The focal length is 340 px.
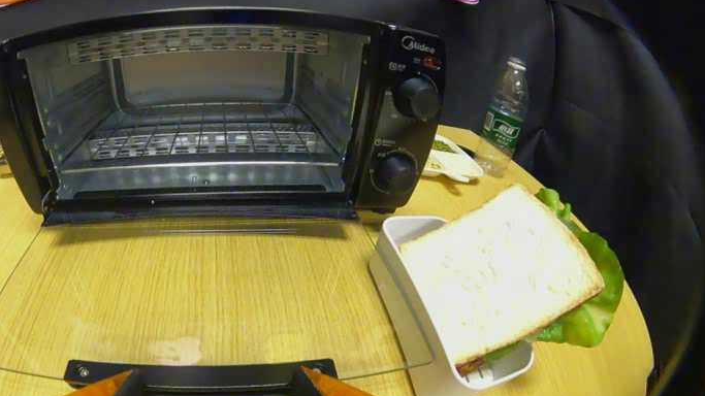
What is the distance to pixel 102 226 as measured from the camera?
0.212 meters

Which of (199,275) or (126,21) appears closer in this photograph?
(126,21)

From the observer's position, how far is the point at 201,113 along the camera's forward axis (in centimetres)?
36.2

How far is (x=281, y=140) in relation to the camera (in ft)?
1.076

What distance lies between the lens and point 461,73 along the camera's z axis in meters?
0.726

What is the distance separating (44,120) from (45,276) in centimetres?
13.8

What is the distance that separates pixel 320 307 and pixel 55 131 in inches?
9.91

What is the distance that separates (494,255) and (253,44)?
0.260 metres

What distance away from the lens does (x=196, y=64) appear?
353 mm

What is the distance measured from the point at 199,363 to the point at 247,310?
0.050 m

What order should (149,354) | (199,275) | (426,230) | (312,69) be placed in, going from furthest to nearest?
(312,69) → (426,230) → (199,275) → (149,354)

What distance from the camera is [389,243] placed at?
0.725 ft

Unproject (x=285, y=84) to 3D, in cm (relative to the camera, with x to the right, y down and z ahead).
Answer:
(-7.5, -17.1, 40.6)

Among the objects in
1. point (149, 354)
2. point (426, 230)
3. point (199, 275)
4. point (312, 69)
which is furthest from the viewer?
point (312, 69)

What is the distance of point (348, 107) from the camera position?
0.256 metres

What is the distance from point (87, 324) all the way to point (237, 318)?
0.322 feet

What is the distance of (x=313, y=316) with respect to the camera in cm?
19.8

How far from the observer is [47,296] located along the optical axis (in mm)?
139

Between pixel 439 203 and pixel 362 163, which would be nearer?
pixel 362 163

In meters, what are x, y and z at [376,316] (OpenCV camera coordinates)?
(0.020, 0.088, 0.212)

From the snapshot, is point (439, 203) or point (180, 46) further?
point (439, 203)

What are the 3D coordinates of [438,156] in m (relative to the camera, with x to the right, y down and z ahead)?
(0.122, -0.066, 0.446)

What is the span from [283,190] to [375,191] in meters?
0.076
